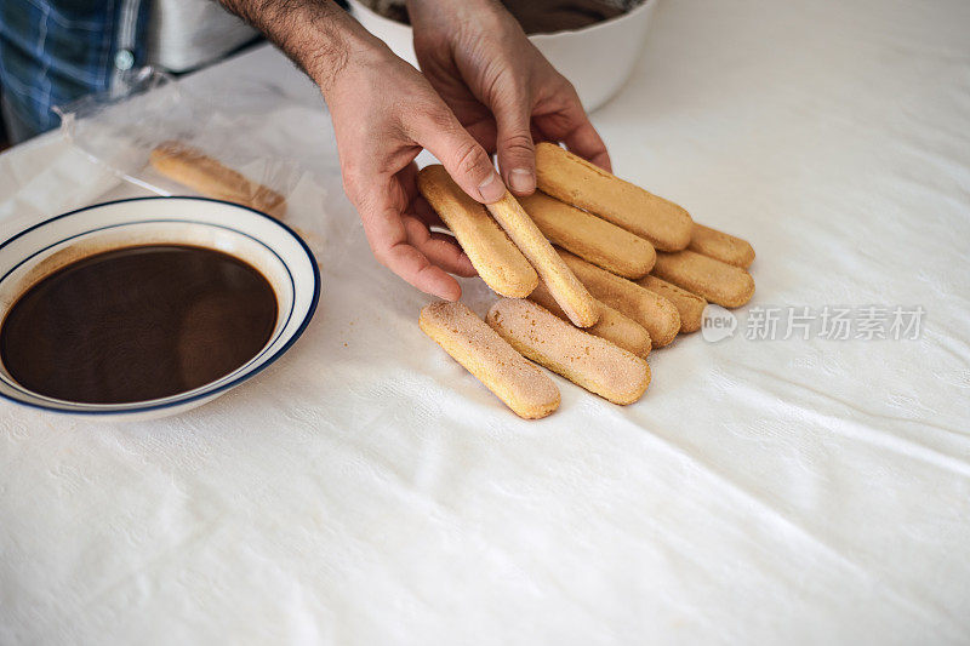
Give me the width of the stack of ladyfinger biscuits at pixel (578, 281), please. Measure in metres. 0.206
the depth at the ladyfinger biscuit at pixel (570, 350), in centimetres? 67.8
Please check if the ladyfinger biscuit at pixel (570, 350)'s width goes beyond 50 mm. No.
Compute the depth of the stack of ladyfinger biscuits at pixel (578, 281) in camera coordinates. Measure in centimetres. 69.2
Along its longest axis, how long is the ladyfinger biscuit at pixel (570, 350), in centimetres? 10.3
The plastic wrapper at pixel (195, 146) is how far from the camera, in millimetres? 866
